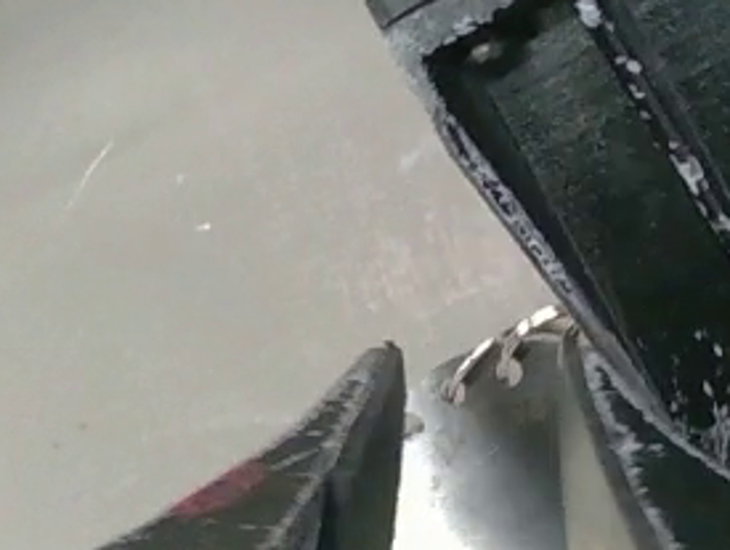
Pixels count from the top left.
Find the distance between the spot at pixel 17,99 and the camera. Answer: 38.0 cm
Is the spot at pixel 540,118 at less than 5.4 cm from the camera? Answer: no
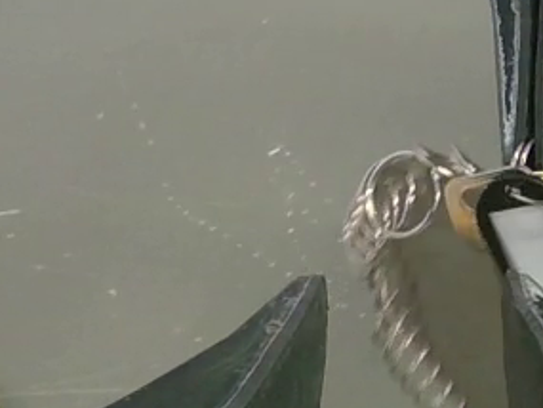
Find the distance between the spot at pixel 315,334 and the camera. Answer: 12.9 cm
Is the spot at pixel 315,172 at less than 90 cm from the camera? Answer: yes
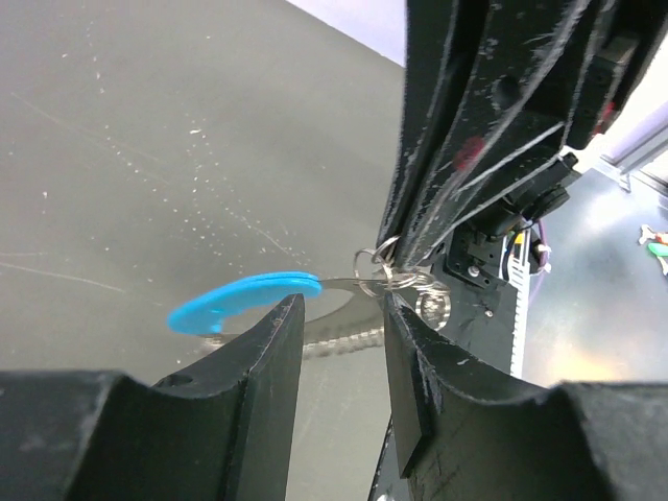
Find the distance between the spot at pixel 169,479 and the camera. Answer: 4.5 cm
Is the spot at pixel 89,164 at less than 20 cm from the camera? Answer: no
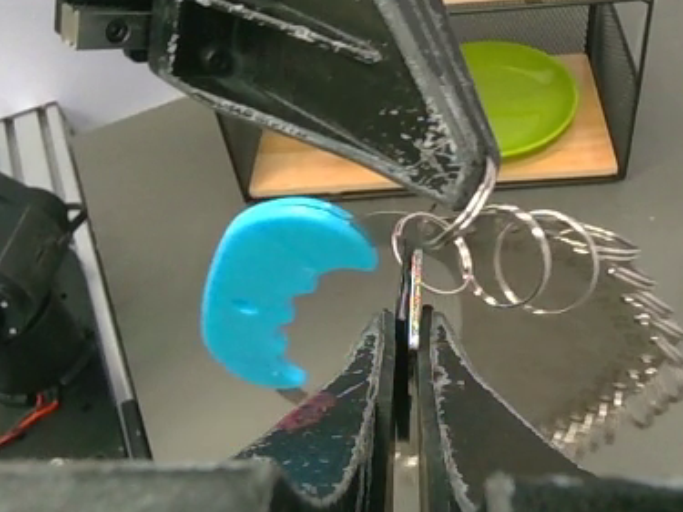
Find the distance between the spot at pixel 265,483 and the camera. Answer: 3.5 cm
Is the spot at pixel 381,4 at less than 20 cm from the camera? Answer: yes
